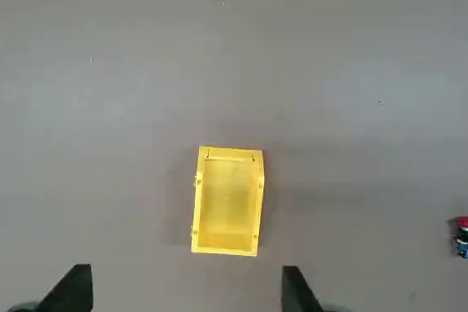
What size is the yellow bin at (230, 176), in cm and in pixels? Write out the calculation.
Physical span ≈ 18.5 cm
Edges: (224, 254), (231, 149)
Span in pixels = √((231 − 224)² + (254 − 149)²) = 105 px
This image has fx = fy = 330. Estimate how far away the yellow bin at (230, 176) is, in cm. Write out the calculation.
Distance = focal length × physical span ÷ span in pixels = 330 × 18.5 ÷ 105 = 58.1 cm
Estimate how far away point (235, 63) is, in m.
0.58
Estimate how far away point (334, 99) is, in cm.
59.4
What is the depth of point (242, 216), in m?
0.62
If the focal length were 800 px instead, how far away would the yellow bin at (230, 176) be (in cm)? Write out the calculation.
Distance = focal length × physical span ÷ span in pixels = 800 × 18.5 ÷ 105 = 141.0 cm
